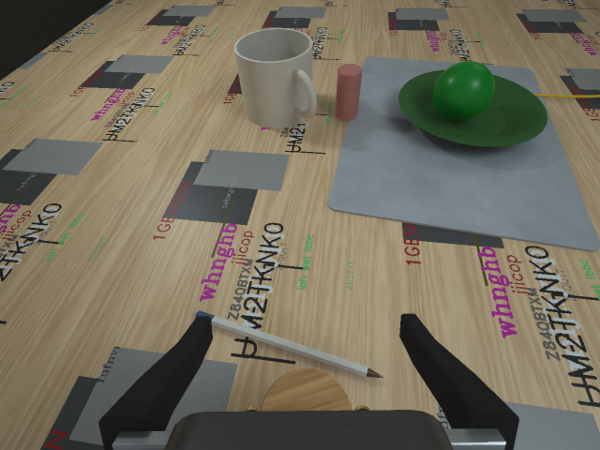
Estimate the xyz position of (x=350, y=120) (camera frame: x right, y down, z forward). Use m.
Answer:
(0.063, -0.131, 0.411)

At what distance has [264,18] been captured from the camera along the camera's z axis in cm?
64.0

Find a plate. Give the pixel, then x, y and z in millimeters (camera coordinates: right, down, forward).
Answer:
(489, 127), at (224, -114, 386)

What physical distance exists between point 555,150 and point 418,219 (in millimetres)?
196

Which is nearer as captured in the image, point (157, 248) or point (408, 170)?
point (157, 248)

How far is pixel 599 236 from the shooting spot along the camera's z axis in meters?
0.292

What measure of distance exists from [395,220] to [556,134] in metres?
0.241

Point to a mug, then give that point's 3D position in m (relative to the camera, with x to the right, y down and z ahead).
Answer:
(277,80), at (-0.025, -0.161, 0.363)

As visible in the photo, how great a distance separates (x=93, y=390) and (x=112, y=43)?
1.985 ft

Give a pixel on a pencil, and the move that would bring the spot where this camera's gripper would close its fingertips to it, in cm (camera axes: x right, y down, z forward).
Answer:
(292,346), offset (-0.9, 3.2, 5.9)

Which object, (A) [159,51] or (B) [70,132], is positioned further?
(A) [159,51]

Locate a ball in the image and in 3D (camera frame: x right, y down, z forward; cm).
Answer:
(463,91), at (17.5, -14.3, 35.1)

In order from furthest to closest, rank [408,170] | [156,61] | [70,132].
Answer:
[156,61] → [70,132] → [408,170]

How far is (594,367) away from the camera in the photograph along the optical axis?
225 mm

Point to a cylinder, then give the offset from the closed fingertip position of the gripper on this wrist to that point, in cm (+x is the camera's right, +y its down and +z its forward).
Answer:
[348,91], offset (5.3, -21.0, 20.5)

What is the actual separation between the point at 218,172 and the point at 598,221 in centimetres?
37.5

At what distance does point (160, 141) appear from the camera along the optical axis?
404 mm

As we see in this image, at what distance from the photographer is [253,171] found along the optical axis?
0.363 metres

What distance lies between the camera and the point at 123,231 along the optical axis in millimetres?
316

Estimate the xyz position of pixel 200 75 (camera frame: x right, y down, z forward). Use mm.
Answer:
(-154, -231, 505)

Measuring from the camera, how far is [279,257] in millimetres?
291

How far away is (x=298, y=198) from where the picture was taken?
13.19 inches
